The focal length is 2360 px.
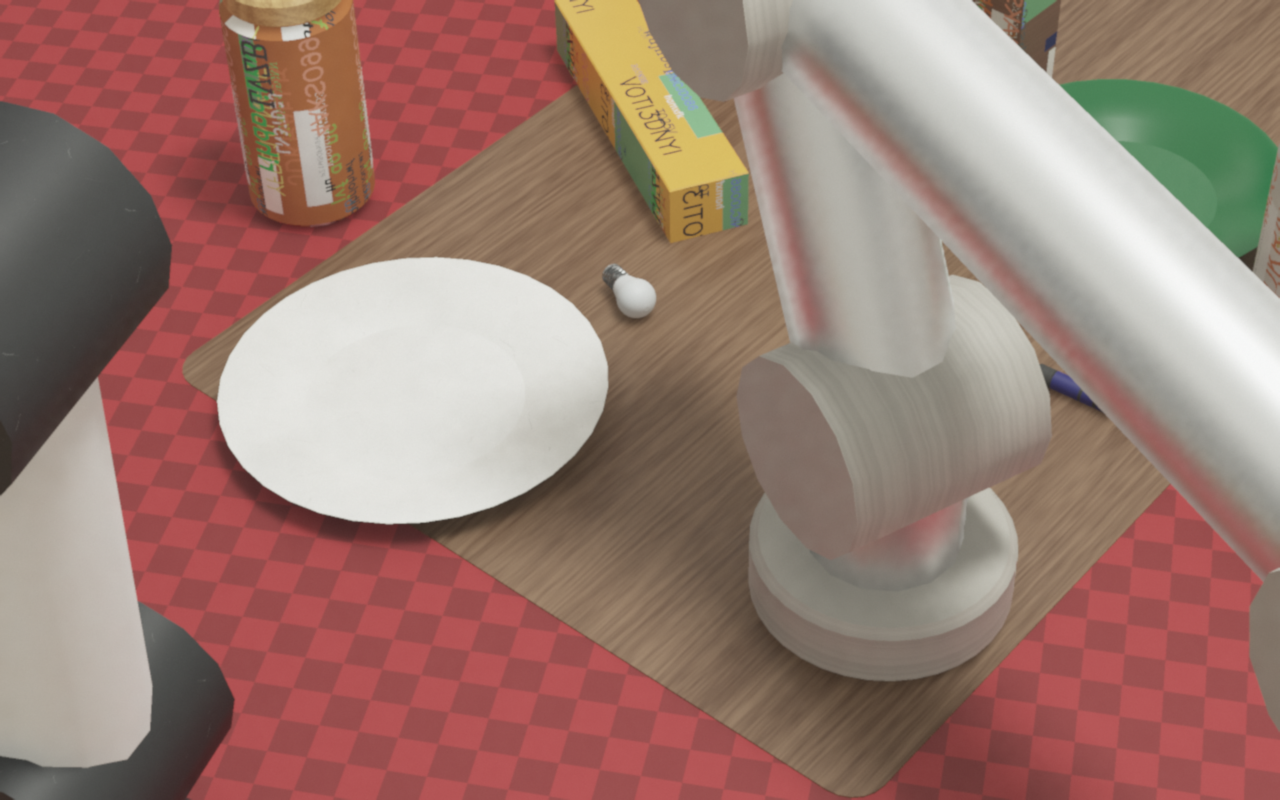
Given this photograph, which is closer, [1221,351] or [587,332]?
[1221,351]

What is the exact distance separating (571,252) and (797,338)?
306 millimetres

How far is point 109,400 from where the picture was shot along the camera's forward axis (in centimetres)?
120.0

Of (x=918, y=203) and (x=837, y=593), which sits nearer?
(x=918, y=203)

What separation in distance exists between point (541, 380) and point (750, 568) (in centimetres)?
17.4

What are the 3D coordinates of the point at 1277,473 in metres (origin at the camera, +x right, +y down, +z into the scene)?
(0.207, 0.024, 0.766)

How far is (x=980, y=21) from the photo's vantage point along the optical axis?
88.3 cm

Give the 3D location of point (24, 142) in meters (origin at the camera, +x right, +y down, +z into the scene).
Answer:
(-0.184, -0.077, 0.707)

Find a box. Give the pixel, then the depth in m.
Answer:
[652,119], 1.302 m

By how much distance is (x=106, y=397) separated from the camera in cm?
120.2

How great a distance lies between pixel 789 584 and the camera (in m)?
1.051

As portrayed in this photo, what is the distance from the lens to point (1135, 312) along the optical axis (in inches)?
31.61

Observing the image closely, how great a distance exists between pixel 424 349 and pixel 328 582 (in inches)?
6.33

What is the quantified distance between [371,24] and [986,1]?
1.238ft

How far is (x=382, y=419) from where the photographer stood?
1.178 metres

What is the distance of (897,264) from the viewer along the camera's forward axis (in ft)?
3.160

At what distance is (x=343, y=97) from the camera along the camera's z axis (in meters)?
1.248

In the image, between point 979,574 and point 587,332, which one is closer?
point 979,574
